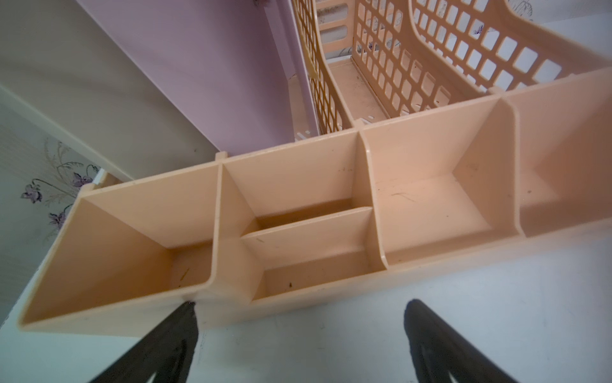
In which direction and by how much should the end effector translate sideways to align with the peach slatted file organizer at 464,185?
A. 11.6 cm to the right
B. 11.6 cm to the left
A.
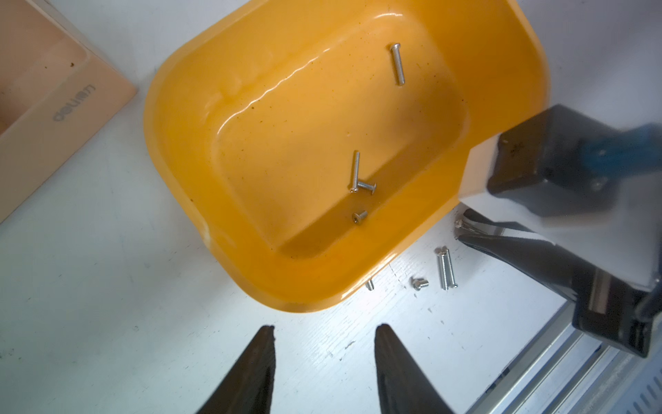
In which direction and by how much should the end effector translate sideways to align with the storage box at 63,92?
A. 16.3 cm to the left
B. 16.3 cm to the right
A.
